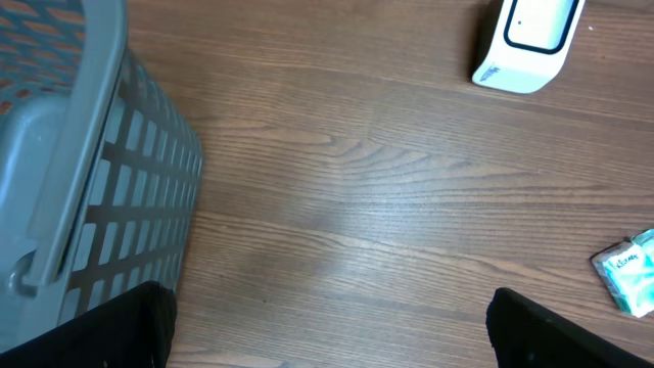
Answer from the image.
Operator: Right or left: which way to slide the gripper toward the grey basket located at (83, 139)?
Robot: left
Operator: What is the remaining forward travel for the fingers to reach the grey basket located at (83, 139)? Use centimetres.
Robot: 6.0 centimetres
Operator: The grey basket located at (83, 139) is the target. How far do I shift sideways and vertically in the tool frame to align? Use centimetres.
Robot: 10.2 centimetres to the left, 2.9 centimetres up
